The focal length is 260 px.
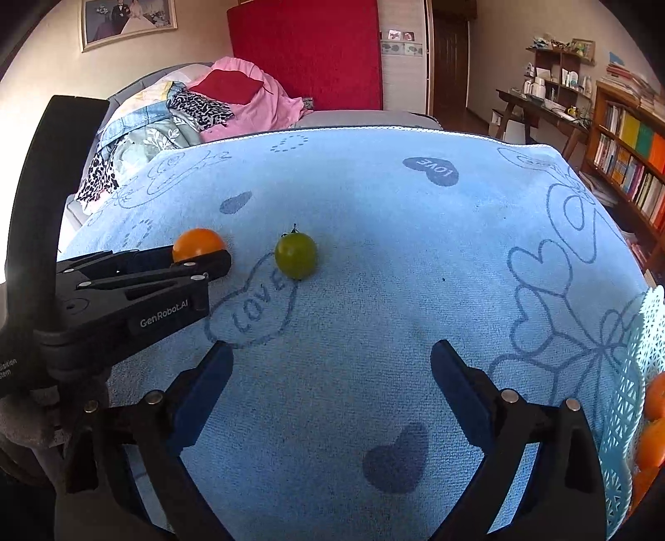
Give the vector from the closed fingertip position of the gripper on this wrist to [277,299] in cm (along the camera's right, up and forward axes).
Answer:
(-3.5, 1.9, 3.4)

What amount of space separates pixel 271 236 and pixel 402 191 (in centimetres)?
12.9

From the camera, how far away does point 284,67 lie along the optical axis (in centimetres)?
223.8

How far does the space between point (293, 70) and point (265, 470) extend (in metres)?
3.276

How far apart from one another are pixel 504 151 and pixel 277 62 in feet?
10.175

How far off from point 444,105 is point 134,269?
5.448 m

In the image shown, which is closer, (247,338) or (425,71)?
(247,338)

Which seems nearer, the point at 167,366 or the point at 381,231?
the point at 167,366

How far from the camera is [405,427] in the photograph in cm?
10.5

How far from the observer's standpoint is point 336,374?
0.420 ft

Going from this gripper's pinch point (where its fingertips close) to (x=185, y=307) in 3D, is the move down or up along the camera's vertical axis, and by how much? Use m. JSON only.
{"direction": "up", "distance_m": 0.022}

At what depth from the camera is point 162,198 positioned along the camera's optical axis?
0.272 m

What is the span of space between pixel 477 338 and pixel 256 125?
59.08 inches

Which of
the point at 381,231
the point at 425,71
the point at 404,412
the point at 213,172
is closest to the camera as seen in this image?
the point at 404,412

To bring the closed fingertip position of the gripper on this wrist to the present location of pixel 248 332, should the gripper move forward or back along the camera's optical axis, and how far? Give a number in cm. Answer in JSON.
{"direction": "forward", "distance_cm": 2.0}

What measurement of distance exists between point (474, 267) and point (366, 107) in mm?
2987

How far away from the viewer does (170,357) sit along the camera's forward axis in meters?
0.138

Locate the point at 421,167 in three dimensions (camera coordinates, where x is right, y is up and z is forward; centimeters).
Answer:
(10.4, 11.8, 25.9)

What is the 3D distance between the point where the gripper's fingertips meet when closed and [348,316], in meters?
0.026

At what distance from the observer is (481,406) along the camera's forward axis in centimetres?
6.4

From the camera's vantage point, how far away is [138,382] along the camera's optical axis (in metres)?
0.125

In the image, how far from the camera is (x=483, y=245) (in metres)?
0.174

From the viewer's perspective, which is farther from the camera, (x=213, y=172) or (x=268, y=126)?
(x=268, y=126)

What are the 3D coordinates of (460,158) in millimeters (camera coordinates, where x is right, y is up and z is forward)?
(169, 148, 275)

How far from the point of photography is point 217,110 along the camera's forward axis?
40.33 inches

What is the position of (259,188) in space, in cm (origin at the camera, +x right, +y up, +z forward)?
(-7.5, 9.0, 25.5)

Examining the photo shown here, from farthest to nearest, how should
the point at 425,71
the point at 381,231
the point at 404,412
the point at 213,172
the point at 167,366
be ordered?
the point at 425,71, the point at 213,172, the point at 381,231, the point at 167,366, the point at 404,412
